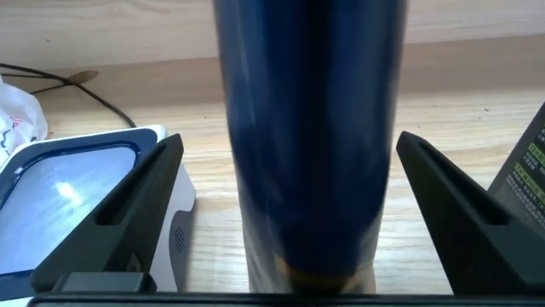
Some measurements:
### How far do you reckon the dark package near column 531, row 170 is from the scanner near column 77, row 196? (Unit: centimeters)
approximately 21.8 cm

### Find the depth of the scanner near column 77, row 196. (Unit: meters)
approximately 0.142 m

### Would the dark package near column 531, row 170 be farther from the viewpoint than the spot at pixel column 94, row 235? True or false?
true

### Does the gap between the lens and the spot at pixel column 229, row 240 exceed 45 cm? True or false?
false

